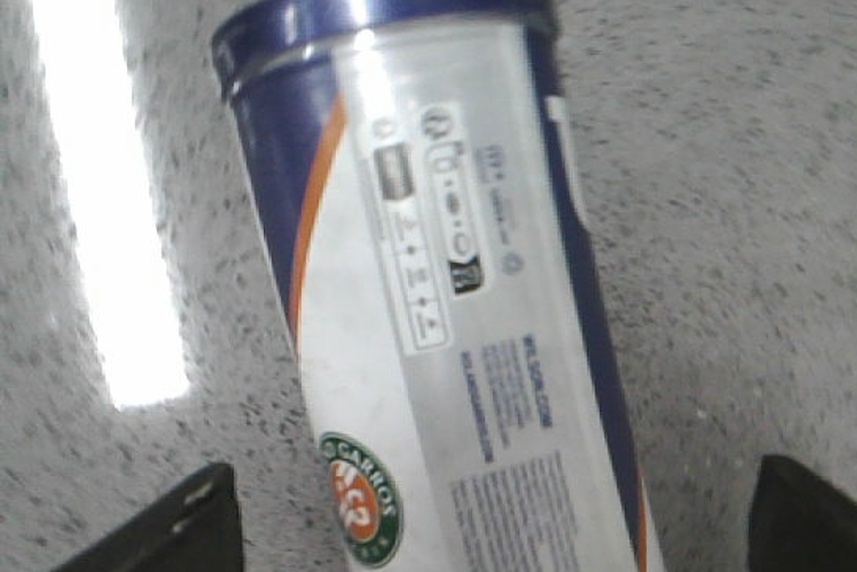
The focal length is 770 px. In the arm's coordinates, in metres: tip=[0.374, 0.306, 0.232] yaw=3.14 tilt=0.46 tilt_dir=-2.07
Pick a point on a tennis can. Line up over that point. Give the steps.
Tennis can: pixel (393, 90)
Going straight down, the gripper lands at: (517, 519)
Error right in the picture ≈ -0.018 m
Error up in the picture ≈ 0.061 m
Picture right, in the arm's axes = (cos(yaw), sin(yaw)) = (cos(3.14), sin(3.14)) = (-1.000, 0.002)
Picture up, in the arm's axes = (-sin(yaw), cos(yaw)) = (-0.002, -1.000)
Move = error right * picture right + error up * picture up = -0.018 * (-1.000, 0.002) + 0.061 * (-0.002, -1.000) = (0.018, -0.061) m
Goal = tip + move = (0.374, 0.306) + (0.018, -0.061) = (0.392, 0.245) m
Distance to move = sqrt(0.018^2 + (-0.061)^2) = 0.064 m
Lined up before moving (within 0.02 m)? 0.064 >= 0.02, so no
